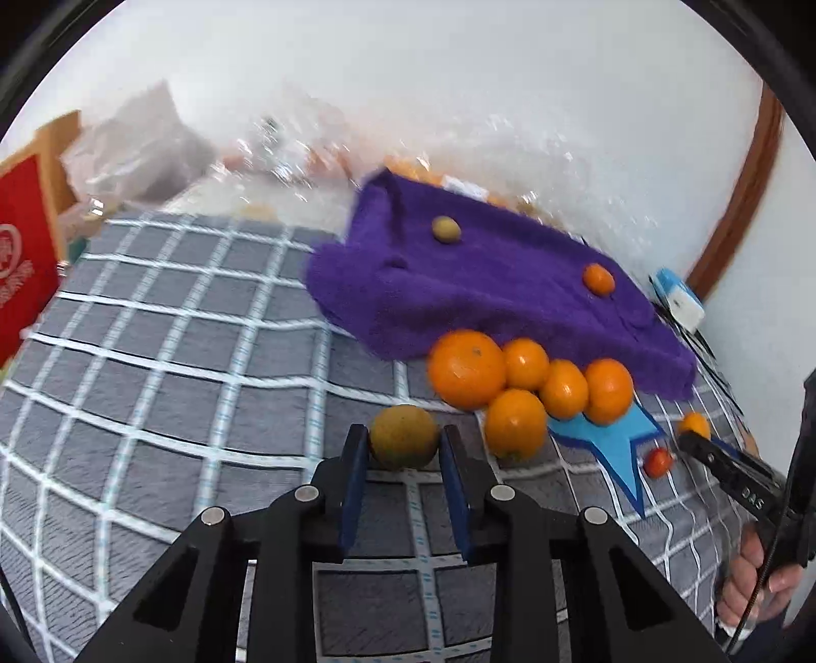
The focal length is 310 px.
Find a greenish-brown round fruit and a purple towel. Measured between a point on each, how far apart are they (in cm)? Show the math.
Greenish-brown round fruit: pixel (403, 438), depth ≈ 11.1 cm
Purple towel: pixel (485, 300), depth ≈ 16.4 cm
Offset in the image plane ≈ 7.4 cm
Depth offset = 16.4 − 11.1 = 5.3 cm
Straight-line distance = √(offset in the image plane² + depth offset²) = √(7.4² + 5.3²) = 9.1 cm
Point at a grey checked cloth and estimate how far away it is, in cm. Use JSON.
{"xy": [179, 357], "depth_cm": 12.9}
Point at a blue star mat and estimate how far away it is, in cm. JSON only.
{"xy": [611, 438], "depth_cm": 17.5}
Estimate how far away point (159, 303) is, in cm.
14.4
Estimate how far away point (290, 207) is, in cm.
24.9
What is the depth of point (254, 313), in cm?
16.2
